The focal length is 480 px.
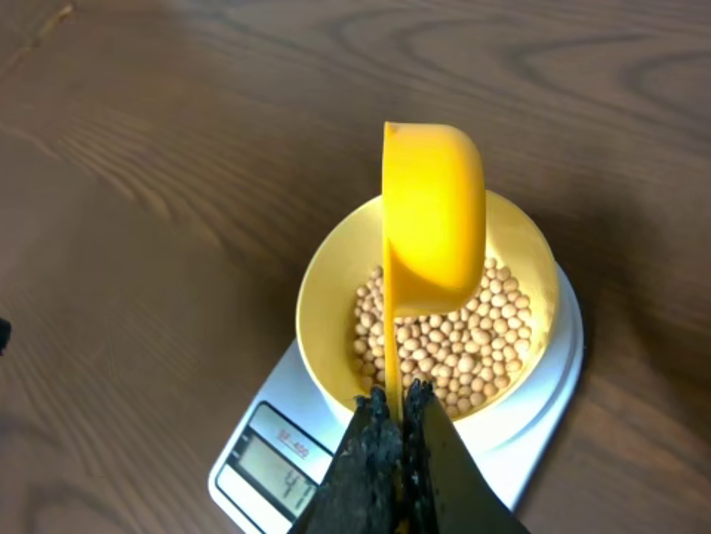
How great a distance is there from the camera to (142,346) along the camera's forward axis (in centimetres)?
37.2

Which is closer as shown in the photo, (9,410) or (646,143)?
(646,143)

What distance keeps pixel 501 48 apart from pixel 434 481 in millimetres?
396

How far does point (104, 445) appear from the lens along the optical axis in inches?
13.45

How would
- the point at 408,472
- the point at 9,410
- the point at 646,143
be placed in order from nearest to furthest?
the point at 408,472
the point at 646,143
the point at 9,410

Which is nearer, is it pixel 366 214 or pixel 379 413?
pixel 379 413

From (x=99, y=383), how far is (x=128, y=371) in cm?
2.5

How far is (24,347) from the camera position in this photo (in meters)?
0.421

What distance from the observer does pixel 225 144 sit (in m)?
0.453

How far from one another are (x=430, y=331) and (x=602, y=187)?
154mm

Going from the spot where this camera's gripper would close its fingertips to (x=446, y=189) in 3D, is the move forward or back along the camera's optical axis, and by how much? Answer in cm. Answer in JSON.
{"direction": "forward", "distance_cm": 2.1}

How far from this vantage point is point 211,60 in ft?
1.757

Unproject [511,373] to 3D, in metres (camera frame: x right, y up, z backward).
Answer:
(0.073, -0.049, -0.219)

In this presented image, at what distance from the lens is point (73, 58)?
664 mm

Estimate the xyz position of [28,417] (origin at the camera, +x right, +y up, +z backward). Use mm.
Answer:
(-249, -115, -381)

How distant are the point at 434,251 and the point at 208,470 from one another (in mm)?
254

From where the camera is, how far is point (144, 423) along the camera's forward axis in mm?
338

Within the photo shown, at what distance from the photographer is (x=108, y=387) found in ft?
1.197

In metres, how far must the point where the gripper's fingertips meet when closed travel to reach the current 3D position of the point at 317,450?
0.179

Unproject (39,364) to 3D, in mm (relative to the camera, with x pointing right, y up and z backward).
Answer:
(-257, -79, -405)

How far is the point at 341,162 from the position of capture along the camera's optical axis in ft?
1.271

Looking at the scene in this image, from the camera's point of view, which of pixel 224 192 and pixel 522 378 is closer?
pixel 522 378

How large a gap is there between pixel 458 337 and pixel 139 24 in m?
0.635

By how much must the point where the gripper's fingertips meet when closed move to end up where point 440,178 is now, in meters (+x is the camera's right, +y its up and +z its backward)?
(0.015, 0.056, -0.021)

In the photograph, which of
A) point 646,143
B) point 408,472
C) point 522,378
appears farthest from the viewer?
point 646,143

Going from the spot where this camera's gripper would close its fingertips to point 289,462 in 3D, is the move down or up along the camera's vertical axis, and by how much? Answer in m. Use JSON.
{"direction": "down", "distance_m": 0.072}

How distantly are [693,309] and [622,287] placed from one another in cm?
3.6
